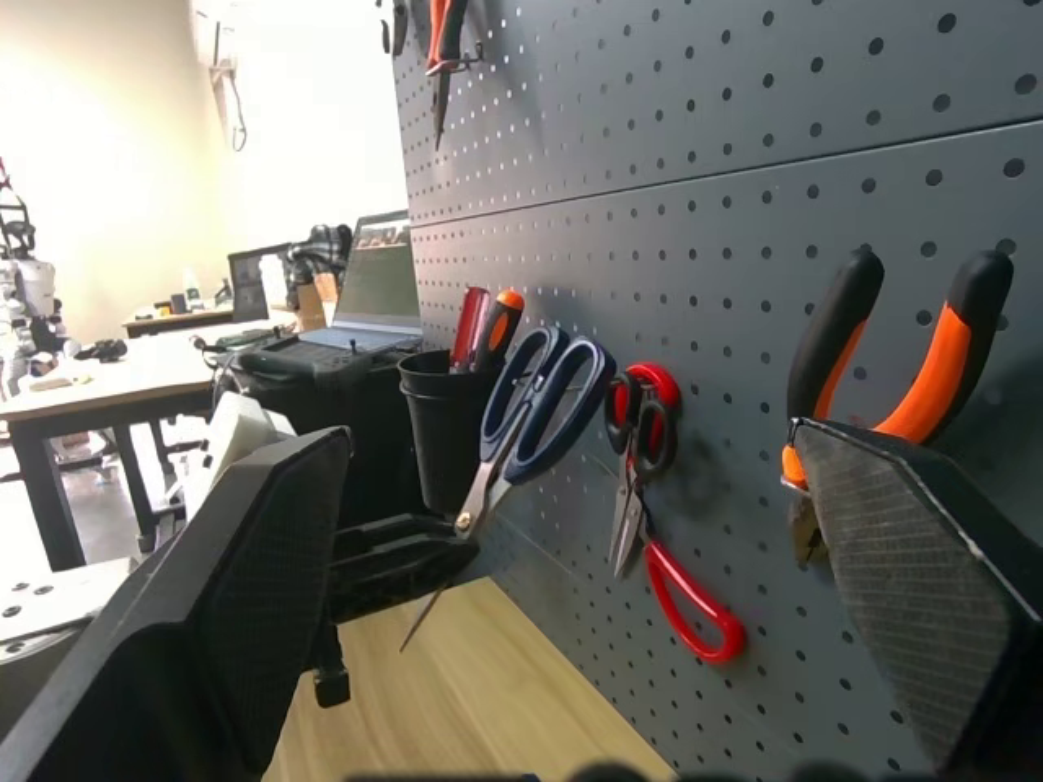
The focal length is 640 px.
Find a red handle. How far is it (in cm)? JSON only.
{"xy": [664, 569], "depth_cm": 37.8}
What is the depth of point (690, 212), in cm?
31.7
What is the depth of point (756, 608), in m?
0.323
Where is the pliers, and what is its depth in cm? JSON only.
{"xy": [962, 342], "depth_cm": 18.9}
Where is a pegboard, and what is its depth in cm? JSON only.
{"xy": [701, 272], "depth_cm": 31.8}
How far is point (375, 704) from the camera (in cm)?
54.0
